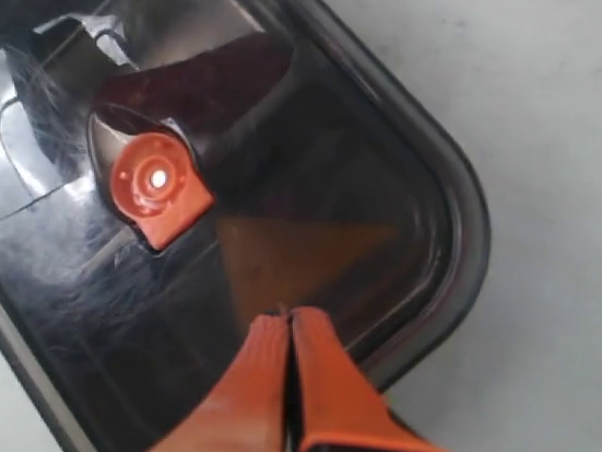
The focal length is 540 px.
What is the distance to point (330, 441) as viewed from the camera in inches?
2.78

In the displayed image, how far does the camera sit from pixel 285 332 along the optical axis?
0.339 ft

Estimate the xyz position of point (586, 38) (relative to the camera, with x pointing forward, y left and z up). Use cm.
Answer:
(20.8, -10.9, 7.2)

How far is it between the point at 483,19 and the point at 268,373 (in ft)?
0.607

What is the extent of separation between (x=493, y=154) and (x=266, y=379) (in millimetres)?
161

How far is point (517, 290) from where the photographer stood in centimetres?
21.2

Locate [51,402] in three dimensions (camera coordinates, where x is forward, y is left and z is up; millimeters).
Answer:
(171, 78, -55)

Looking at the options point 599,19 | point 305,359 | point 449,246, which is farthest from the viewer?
point 599,19

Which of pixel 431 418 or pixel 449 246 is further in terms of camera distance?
pixel 431 418

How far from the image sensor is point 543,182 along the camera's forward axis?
211 millimetres

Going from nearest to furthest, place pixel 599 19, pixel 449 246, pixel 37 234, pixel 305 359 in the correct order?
1. pixel 305 359
2. pixel 449 246
3. pixel 37 234
4. pixel 599 19

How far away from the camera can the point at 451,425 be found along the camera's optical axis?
218mm

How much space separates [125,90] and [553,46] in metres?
0.163

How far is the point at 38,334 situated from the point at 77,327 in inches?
0.51

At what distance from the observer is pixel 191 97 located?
7.19 inches

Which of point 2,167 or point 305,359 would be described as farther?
point 2,167

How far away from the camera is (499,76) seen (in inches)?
8.47

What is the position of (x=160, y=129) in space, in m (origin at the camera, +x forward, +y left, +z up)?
(0.181, 0.048, 0.033)

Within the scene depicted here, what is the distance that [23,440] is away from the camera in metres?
0.271

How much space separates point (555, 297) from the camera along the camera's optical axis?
8.24 inches

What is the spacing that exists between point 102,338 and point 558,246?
0.168 meters

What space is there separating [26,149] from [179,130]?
0.055m
